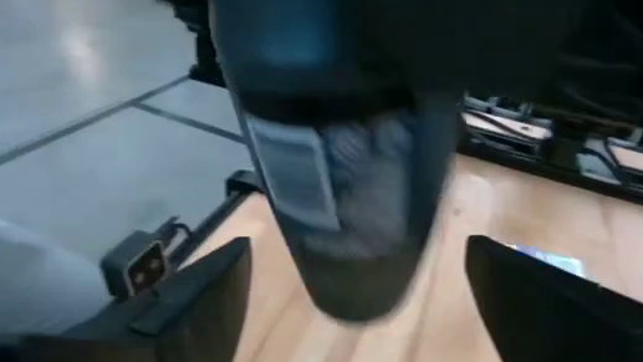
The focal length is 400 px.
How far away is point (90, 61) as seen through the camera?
2.946 metres

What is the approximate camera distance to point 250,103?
0.061 meters

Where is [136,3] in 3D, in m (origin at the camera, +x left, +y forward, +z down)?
(1.955, 4.217, -1.873)

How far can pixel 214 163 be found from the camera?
6.735ft

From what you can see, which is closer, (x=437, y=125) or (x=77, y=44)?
(x=437, y=125)

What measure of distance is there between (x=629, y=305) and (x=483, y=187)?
522mm

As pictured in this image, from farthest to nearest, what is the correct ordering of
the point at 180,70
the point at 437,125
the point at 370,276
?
1. the point at 180,70
2. the point at 370,276
3. the point at 437,125

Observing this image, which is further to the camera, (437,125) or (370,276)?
(370,276)

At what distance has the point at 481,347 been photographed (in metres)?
0.348

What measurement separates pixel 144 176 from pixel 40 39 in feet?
7.254

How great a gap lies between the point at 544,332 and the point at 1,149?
2473mm

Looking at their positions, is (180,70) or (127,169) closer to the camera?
(127,169)

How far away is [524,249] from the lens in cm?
45.1

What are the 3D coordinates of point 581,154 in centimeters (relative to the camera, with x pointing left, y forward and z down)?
(-38.5, 59.5, -3.9)

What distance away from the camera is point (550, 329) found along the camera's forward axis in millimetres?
73

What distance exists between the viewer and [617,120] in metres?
0.078

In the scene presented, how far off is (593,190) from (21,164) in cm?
221.1

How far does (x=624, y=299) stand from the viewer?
0.230 ft

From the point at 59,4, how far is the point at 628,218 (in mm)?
4898

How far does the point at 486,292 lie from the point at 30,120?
2701 millimetres

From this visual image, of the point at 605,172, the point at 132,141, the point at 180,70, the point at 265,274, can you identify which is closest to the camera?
the point at 265,274

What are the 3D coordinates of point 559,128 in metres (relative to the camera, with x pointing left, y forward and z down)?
(-0.341, 0.578, -0.075)

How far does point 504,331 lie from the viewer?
8.8 cm
